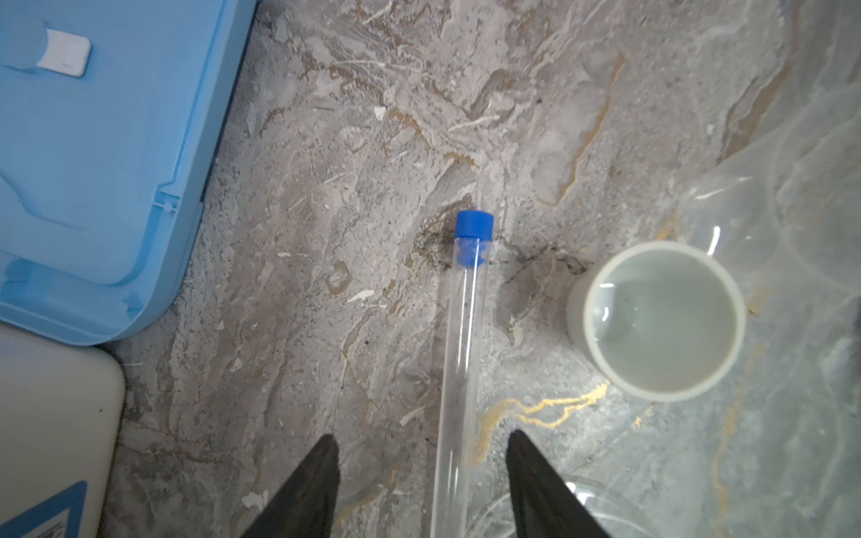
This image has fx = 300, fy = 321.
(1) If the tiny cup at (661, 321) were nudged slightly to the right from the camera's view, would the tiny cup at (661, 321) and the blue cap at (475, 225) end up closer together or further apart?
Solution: further apart
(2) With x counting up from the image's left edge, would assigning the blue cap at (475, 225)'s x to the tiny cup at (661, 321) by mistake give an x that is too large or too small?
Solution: too small
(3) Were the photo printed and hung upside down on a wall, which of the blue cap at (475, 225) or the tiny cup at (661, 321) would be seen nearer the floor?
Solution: the blue cap
